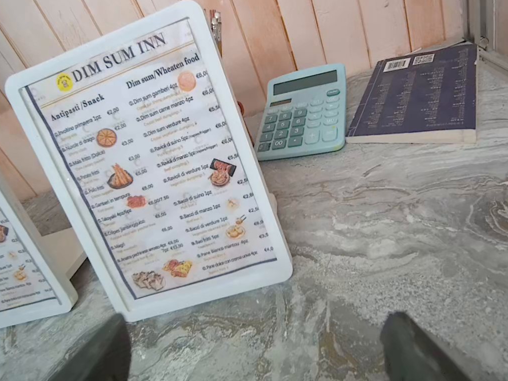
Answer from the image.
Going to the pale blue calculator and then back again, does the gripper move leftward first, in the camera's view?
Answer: no
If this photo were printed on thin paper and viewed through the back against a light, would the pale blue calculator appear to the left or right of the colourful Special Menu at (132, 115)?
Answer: left
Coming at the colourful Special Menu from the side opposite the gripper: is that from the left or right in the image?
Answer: left
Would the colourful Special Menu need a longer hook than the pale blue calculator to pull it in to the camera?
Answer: no
